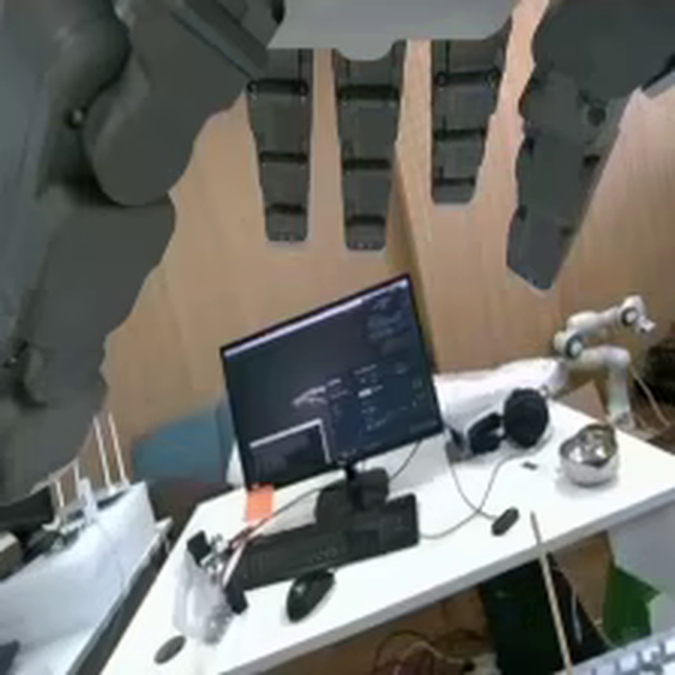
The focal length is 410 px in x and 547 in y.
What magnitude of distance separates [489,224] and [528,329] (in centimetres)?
57.5

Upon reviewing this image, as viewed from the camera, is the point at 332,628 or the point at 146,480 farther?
the point at 146,480

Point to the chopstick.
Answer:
(552, 592)

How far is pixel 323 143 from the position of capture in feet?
9.11

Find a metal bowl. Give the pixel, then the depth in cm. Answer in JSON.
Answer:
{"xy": [589, 453], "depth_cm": 83.6}

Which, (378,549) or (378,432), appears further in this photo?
(378,432)

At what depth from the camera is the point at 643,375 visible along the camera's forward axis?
2817mm

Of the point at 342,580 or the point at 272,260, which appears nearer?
the point at 342,580

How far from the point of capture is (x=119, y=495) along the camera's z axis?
4.169 ft

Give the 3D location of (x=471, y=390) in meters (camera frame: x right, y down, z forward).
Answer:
(0.362, 0.114, 1.152)

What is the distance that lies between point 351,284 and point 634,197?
1987 millimetres

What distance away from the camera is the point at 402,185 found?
263.1 centimetres

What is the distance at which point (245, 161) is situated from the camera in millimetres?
2754

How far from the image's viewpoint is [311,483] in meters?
1.27

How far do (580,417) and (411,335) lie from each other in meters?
0.48

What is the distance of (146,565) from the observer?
4.100ft

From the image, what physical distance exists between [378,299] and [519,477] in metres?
0.47

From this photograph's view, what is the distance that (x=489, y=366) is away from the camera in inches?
104.94

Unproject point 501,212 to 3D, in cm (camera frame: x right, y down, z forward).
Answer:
(102.2, -59.5, 263.3)
